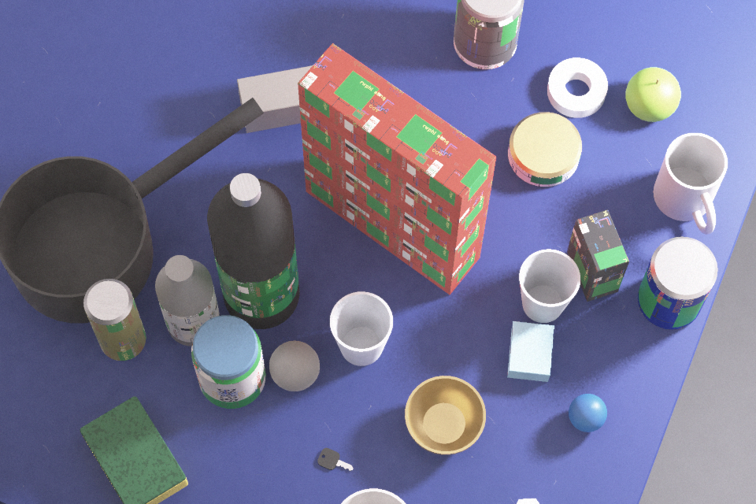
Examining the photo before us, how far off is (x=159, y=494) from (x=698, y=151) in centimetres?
73.0

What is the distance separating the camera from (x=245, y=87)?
7.066 ft

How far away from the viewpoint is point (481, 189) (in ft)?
6.238

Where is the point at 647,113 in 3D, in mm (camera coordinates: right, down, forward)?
(317, -164, 2157)

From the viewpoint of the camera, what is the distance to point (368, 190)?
2.015 metres

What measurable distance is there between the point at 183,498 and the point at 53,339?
24.2 cm

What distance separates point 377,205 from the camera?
2.031 meters

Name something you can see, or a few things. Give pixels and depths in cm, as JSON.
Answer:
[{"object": "bowl", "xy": [445, 415], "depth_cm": 205.9}, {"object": "sponge", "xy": [134, 454], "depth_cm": 201.0}]

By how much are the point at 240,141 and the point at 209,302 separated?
0.866ft

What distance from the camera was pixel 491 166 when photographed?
187.5 centimetres

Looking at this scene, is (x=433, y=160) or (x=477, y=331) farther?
(x=477, y=331)

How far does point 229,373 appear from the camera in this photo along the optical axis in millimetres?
1956

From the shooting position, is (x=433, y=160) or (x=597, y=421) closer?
(x=433, y=160)

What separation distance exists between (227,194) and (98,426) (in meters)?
0.337

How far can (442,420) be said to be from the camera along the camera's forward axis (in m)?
2.057

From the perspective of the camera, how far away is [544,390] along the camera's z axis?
81.68 inches

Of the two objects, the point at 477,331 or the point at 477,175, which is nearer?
the point at 477,175

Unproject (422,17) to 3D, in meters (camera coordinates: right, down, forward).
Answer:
(0.054, -0.287, 2.246)
